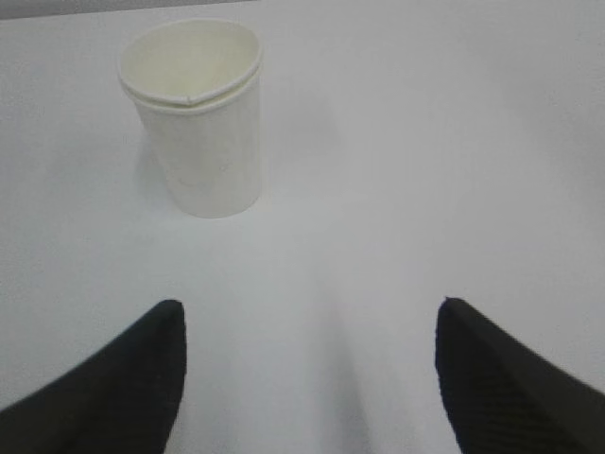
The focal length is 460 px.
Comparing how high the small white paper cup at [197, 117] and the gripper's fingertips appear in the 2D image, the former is higher.
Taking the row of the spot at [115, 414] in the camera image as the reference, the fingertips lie above it.
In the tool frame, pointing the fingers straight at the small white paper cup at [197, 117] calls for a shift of 5 cm left and 4 cm up.
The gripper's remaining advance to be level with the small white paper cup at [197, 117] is 10 cm.
